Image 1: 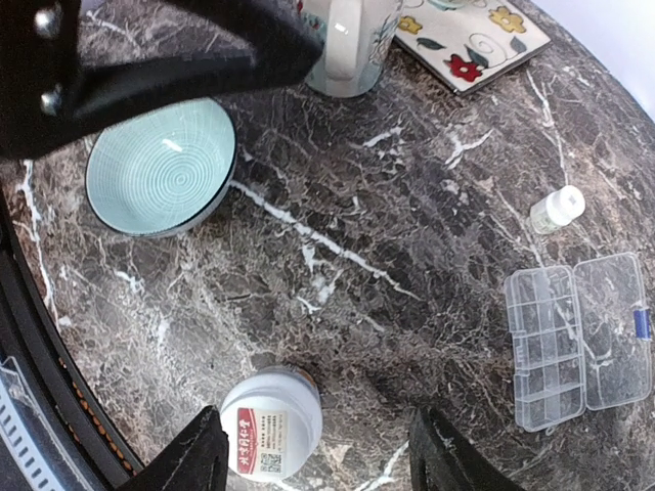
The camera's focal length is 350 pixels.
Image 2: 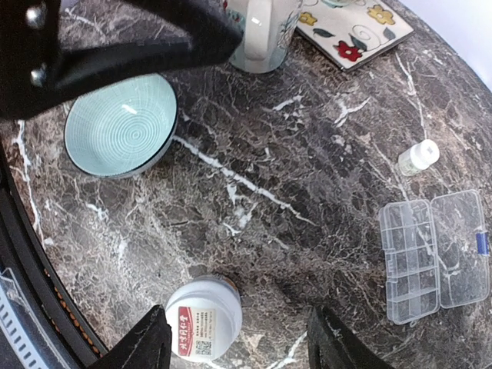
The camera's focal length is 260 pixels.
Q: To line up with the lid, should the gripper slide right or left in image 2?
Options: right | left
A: right
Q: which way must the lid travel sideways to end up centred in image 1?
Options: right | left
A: left
